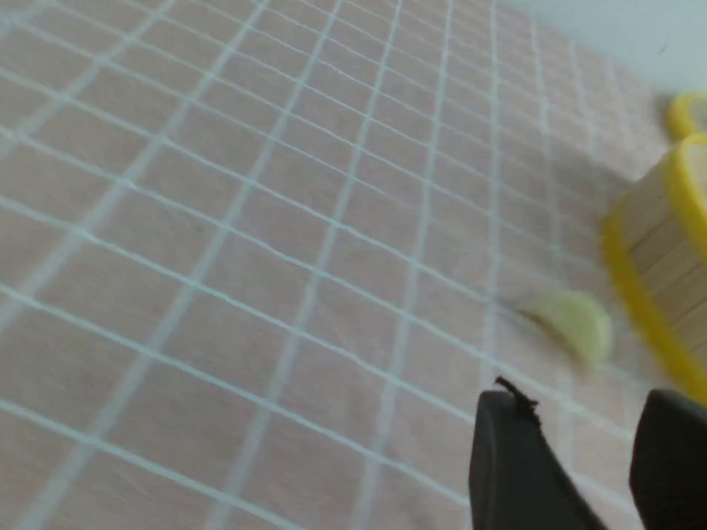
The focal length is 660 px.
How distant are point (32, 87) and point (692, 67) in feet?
2.267

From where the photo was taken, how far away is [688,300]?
39.5 centimetres

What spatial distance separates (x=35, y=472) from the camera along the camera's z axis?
187 mm

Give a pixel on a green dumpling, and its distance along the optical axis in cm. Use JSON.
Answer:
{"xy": [567, 321], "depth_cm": 38.9}

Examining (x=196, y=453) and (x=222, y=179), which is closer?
(x=196, y=453)

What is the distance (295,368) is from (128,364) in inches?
2.64

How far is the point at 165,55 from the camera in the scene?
1.260 feet

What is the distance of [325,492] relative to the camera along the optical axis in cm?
23.5

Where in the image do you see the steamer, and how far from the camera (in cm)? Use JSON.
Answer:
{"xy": [696, 273], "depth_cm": 39.3}

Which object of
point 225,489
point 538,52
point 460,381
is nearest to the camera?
point 225,489

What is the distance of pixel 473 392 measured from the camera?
1.027 ft

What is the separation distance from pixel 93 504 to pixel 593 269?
361 mm

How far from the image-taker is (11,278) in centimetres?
22.9

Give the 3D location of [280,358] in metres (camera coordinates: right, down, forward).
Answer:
(-0.029, 0.038, 0.265)

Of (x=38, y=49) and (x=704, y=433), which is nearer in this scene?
(x=704, y=433)

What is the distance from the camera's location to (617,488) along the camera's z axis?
12.55 inches

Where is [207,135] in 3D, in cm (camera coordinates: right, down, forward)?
(-7.7, -6.8, 34.7)

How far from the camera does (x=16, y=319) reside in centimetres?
21.8

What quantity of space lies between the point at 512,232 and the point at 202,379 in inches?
10.19
